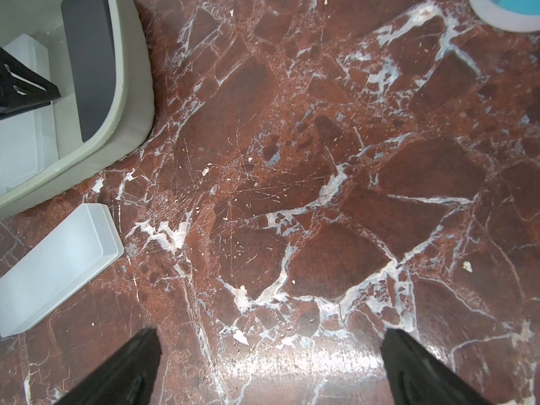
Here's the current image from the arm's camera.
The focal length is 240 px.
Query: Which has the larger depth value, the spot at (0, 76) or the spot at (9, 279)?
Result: the spot at (9, 279)
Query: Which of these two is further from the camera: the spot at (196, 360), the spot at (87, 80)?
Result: the spot at (87, 80)
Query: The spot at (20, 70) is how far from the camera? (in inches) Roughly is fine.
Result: 11in
